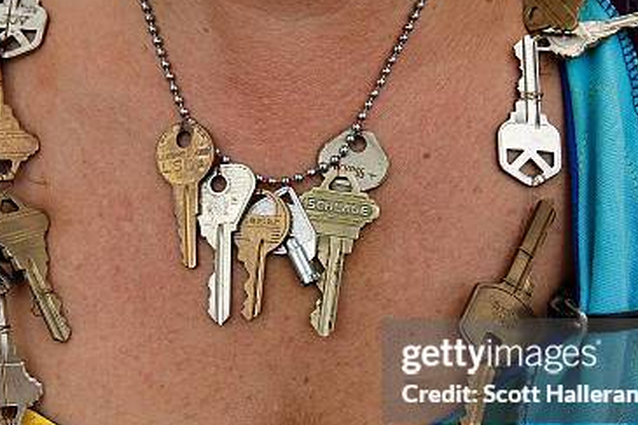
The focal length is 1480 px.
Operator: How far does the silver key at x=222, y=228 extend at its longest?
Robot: I'd guess 54 mm.
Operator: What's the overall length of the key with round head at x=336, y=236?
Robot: I'd say 56 mm.
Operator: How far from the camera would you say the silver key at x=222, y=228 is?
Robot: Looks like 505 mm.
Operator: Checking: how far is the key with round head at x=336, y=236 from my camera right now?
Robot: Looks like 506 mm.
